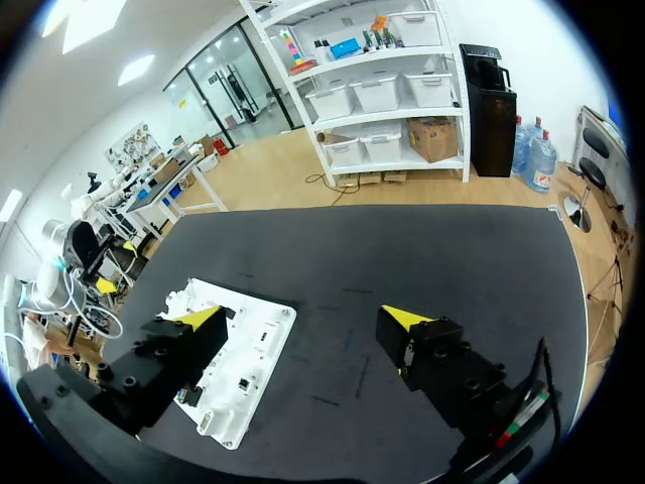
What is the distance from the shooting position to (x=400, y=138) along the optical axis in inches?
48.45

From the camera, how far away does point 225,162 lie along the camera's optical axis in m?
3.351

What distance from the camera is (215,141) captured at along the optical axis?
3.400m

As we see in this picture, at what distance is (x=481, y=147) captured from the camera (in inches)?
39.77

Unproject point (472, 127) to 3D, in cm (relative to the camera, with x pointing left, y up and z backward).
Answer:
(-108.2, 73.4, -98.9)

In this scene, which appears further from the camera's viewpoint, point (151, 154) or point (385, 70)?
point (151, 154)

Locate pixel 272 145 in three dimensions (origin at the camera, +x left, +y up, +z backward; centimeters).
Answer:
(57.5, 134.7, -293.7)

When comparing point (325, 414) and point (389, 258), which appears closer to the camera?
point (325, 414)

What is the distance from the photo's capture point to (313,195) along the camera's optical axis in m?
1.702

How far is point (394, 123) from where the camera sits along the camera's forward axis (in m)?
1.295

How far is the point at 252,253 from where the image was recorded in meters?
0.436

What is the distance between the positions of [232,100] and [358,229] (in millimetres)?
3692

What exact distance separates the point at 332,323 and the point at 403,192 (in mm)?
1311

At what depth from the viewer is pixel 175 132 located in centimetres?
317.7

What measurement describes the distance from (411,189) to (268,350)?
1411 mm

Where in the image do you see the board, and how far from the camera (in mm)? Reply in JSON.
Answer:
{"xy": [247, 337], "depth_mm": 298}

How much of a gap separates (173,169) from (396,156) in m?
1.952

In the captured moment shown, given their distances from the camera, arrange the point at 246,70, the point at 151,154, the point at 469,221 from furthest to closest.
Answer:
the point at 151,154, the point at 246,70, the point at 469,221
